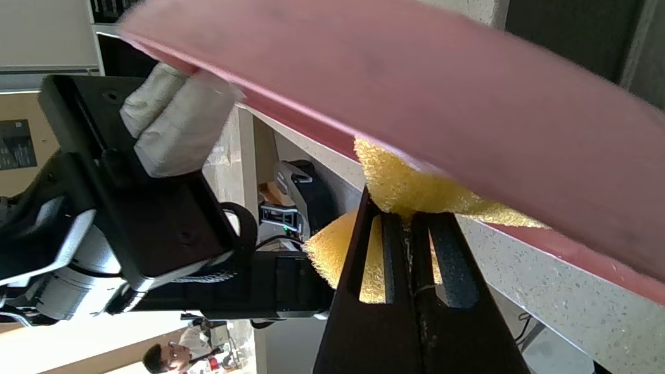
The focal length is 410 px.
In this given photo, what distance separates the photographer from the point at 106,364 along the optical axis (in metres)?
3.318

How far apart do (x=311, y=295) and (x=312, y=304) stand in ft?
0.037

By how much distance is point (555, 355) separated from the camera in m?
1.025

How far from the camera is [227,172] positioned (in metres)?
1.294

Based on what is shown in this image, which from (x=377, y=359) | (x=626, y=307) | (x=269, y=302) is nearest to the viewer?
(x=377, y=359)

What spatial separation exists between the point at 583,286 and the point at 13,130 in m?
3.255

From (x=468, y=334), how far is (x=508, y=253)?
1.036 feet

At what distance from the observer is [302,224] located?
248.9 cm

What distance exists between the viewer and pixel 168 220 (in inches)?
7.90

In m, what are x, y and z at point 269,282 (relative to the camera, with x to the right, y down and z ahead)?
(-0.071, 0.108, 0.469)

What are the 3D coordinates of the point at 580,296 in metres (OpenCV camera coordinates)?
(0.194, 0.086, 0.302)

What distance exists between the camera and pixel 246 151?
3.784ft

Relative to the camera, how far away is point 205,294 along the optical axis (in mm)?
436

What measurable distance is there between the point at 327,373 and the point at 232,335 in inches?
72.27

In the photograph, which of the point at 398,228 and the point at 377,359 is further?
the point at 398,228

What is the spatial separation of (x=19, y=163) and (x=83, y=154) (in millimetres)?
3166

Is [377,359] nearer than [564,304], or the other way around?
[377,359]

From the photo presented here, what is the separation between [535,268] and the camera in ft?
1.096

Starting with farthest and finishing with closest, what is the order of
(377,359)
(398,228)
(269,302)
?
(269,302) > (398,228) > (377,359)

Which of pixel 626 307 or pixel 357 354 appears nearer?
pixel 357 354

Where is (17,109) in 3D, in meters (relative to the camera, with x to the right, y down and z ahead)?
(-1.943, -0.473, 2.659)

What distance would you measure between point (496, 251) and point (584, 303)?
89 mm

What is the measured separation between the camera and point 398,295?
86 millimetres
